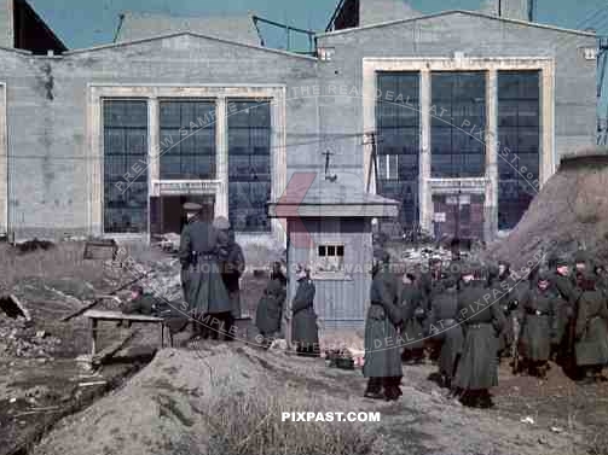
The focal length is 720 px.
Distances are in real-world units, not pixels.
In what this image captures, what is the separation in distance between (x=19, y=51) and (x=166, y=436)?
97.8 feet

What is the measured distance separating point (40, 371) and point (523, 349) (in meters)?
8.05

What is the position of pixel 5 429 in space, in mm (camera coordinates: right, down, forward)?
(-3704, 2505, 9031)

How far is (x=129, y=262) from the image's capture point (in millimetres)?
26490

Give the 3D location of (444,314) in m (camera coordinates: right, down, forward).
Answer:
(2.11, 1.31, 10.80)

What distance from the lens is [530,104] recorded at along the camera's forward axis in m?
32.1

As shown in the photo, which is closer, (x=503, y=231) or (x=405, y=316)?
(x=405, y=316)

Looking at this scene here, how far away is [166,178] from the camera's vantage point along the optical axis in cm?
3214

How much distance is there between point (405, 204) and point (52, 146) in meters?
16.5

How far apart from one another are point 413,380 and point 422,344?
4.82 feet

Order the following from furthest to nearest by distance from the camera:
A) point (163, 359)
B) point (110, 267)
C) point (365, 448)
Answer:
point (110, 267)
point (163, 359)
point (365, 448)

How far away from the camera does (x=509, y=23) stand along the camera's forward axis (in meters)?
31.5

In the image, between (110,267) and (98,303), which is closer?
(98,303)

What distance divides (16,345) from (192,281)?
17.8 feet

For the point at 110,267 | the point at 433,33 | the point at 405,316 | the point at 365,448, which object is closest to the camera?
the point at 365,448

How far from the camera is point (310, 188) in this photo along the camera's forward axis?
13.1 metres

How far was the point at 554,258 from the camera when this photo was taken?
1451 centimetres

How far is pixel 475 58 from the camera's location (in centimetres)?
3149

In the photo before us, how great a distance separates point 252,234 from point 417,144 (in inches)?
319

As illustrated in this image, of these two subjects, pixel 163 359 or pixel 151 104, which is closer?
pixel 163 359

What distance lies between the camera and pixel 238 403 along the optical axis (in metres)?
8.08

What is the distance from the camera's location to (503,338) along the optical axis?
12636 millimetres

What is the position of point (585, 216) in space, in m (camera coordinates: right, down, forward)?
(8.15, -0.31, 20.71)
